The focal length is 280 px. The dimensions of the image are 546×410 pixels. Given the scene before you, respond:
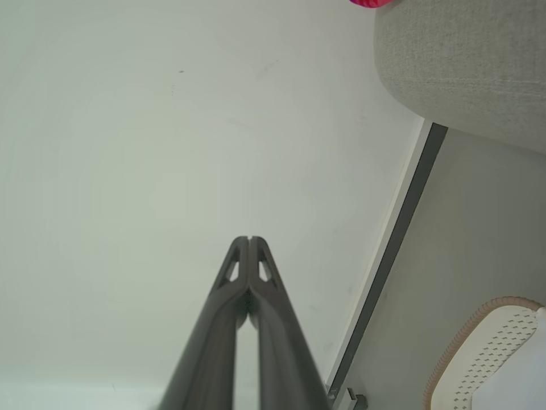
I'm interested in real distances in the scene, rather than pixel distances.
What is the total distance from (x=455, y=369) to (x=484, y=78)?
415 millimetres

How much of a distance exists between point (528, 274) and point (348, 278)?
0.41 metres

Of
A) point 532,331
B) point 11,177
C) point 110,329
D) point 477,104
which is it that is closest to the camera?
point 477,104

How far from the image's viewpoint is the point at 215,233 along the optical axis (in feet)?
2.29

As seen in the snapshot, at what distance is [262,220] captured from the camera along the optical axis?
2.301ft

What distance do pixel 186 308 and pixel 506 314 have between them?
71.7 centimetres

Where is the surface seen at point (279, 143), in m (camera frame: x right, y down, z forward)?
(0.012, -0.137, 0.633)

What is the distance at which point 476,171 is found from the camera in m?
0.59

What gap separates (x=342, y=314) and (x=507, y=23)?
32.43 inches

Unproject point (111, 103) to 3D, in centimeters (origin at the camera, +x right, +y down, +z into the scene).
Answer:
(-33.1, -20.8, 55.6)

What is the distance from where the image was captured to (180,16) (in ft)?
1.70

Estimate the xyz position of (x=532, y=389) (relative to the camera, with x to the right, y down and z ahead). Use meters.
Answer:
(0.374, 0.264, 0.379)

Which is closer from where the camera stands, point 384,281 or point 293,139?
point 293,139

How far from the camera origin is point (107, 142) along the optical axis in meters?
0.58

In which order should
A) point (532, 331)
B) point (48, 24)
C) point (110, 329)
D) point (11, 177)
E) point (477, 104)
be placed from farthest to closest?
point (110, 329), point (11, 177), point (48, 24), point (532, 331), point (477, 104)

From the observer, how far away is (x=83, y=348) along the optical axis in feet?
2.58

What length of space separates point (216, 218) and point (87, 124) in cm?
34.3

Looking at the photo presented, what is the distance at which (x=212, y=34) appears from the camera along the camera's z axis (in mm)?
538

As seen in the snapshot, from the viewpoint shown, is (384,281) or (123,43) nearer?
(123,43)

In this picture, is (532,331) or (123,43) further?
(123,43)

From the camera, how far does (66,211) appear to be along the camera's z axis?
2.045ft

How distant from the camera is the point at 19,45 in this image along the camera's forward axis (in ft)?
1.61

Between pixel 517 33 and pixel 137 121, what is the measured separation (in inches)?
23.46
